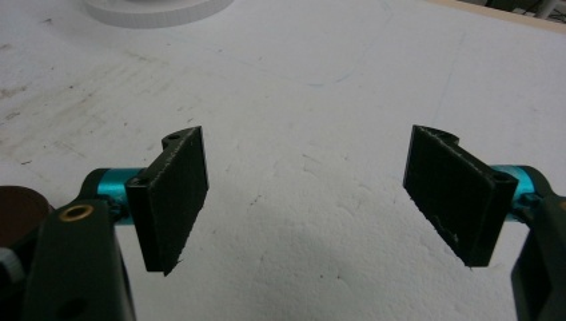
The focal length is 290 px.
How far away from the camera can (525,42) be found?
10.34 inches

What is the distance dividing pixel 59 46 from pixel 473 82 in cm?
35.7

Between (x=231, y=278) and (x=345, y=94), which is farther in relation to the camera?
(x=345, y=94)

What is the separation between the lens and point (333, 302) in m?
0.13

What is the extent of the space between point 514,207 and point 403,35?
23.8 centimetres

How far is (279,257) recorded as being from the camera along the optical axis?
0.465ft

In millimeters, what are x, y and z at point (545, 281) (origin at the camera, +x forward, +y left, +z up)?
(62, -56, -26)

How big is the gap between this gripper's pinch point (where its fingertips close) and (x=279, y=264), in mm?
52

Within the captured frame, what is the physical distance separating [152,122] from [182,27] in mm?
132

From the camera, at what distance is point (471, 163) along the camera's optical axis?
80mm

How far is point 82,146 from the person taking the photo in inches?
7.36

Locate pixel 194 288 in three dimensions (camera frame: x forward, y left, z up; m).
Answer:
(0.133, 0.041, -0.059)

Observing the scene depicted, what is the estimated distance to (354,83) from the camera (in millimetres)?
226

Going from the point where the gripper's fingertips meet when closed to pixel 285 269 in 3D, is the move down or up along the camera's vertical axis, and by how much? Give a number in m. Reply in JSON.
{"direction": "down", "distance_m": 0.045}

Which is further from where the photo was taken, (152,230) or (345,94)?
(345,94)

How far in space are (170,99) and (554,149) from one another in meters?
0.26

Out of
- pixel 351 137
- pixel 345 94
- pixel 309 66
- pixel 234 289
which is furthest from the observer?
pixel 309 66

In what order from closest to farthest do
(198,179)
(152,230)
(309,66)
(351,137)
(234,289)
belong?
(152,230) < (198,179) < (234,289) < (351,137) < (309,66)

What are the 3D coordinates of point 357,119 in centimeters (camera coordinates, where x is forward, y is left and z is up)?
(20.1, -5.2, 2.8)

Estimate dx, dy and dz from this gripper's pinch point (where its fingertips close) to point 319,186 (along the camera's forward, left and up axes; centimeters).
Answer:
(5.5, -1.3, -0.9)

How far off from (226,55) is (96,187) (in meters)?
0.20

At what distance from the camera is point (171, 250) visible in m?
0.08

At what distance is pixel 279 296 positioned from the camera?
0.13 metres

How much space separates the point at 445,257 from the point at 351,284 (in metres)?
0.05

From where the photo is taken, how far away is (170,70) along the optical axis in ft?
0.78

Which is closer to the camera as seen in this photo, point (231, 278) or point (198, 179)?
point (198, 179)

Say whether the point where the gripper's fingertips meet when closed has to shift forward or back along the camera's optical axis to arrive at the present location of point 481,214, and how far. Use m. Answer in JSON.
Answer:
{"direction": "back", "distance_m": 0.037}
